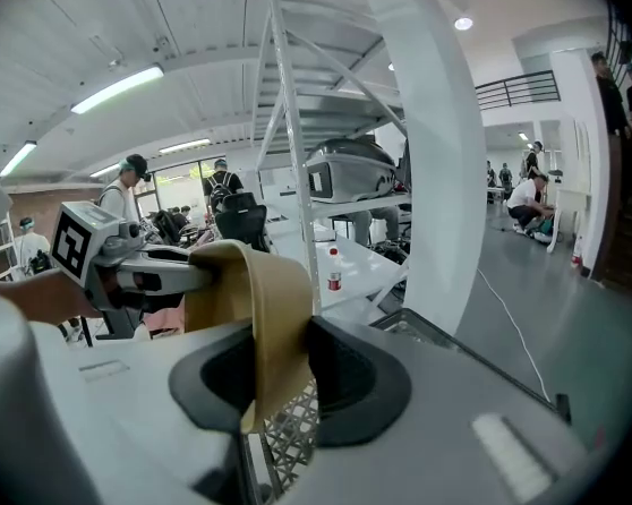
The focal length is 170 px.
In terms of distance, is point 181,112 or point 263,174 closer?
point 181,112

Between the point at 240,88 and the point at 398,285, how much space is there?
11.109 feet

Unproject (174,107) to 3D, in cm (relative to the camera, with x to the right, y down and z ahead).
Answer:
(-228.4, -238.3, 166.1)

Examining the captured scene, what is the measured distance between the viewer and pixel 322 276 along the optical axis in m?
0.968

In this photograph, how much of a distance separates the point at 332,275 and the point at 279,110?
69.5 centimetres

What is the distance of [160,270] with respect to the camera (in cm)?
14.1

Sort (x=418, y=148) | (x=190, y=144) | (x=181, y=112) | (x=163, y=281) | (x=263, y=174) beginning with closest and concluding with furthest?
1. (x=163, y=281)
2. (x=418, y=148)
3. (x=181, y=112)
4. (x=190, y=144)
5. (x=263, y=174)

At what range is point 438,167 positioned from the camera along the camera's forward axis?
1.555 ft

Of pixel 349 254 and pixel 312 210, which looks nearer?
pixel 312 210

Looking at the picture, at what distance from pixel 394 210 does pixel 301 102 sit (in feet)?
4.930

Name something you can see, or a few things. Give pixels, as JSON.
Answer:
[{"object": "tan band", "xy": [270, 335]}]

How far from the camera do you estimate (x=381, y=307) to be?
1215 mm

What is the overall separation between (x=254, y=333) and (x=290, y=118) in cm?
53.7

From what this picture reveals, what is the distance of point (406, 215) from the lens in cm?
244.8

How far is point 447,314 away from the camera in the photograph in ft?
1.914

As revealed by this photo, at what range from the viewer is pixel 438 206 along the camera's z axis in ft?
1.724

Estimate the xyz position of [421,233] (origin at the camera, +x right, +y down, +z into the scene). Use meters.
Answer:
(0.417, -0.066, 0.625)

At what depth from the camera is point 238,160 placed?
4.260 meters
